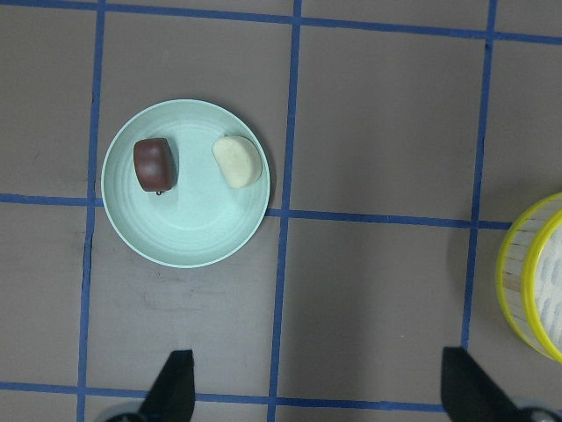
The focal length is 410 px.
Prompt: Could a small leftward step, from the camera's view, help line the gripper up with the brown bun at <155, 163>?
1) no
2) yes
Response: 2

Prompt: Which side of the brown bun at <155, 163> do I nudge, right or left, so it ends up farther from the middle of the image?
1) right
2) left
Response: 1

